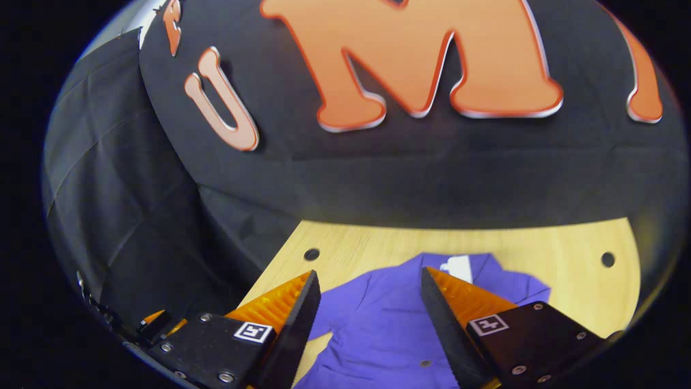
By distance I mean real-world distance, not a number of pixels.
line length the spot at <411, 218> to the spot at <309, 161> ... 0.314 m.
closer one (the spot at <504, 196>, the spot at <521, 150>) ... The spot at <521, 150>.
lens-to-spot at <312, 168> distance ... 0.517 m.
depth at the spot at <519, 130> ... 0.254 m.
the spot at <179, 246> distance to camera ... 0.741 m.
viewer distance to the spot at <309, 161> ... 0.501 m.
